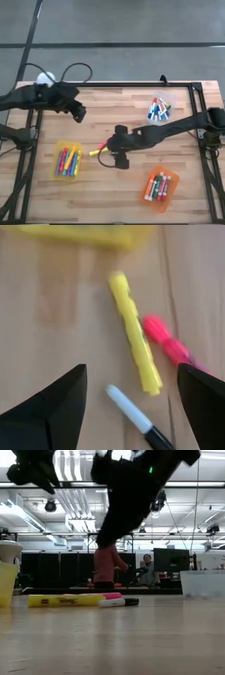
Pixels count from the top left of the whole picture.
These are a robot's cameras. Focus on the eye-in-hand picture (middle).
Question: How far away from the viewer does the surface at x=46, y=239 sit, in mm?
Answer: ~242 mm

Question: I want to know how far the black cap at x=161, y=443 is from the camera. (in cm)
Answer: ~18.2 cm

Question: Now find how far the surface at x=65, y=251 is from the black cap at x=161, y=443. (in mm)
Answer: ~215 mm

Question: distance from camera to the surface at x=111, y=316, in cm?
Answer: ~22.0 cm

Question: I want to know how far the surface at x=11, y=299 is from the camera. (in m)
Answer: ~0.220 m

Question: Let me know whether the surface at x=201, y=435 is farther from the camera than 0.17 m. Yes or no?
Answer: no

